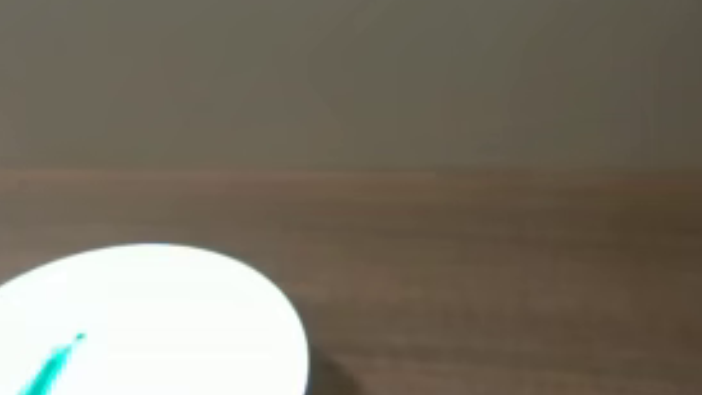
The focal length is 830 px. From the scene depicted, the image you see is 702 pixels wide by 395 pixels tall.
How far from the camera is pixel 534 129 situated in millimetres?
604

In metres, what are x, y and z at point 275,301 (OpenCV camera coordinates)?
(-0.036, 0.049, 0.389)

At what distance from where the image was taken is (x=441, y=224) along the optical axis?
0.550 meters

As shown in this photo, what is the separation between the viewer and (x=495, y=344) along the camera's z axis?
43.1 cm

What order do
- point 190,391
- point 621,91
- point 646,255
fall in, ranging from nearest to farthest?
point 190,391, point 646,255, point 621,91

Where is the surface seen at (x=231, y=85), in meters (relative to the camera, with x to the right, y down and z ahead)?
(-0.089, -0.082, 0.609)

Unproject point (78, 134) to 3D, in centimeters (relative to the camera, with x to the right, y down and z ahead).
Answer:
(-21.6, -5.0, 63.9)

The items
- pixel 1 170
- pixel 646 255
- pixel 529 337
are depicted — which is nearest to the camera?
pixel 529 337

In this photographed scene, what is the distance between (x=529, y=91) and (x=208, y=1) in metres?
0.232

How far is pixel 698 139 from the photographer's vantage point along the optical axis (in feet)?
1.959

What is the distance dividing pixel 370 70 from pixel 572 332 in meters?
0.244

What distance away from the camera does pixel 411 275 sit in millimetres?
495

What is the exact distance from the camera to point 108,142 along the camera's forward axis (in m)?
0.640

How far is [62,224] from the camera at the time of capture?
0.567 m

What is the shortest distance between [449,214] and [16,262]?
0.285m

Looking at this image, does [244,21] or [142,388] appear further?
[244,21]

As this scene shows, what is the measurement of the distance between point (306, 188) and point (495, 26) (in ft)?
0.566

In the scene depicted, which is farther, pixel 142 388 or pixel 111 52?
pixel 111 52

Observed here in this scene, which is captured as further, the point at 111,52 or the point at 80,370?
the point at 111,52

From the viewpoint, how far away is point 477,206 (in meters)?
0.571

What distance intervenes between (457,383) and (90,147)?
0.373m

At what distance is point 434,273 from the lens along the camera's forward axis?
19.44 inches

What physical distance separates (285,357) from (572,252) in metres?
0.218
